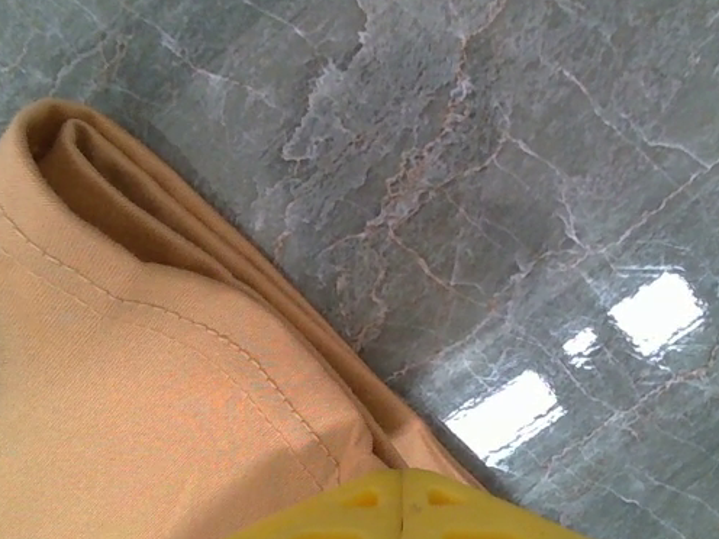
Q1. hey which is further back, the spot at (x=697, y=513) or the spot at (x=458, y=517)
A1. spot at (x=697, y=513)

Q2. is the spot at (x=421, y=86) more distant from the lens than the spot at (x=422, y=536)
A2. yes

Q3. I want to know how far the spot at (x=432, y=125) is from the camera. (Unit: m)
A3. 0.107

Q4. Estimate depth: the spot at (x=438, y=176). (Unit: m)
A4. 0.110

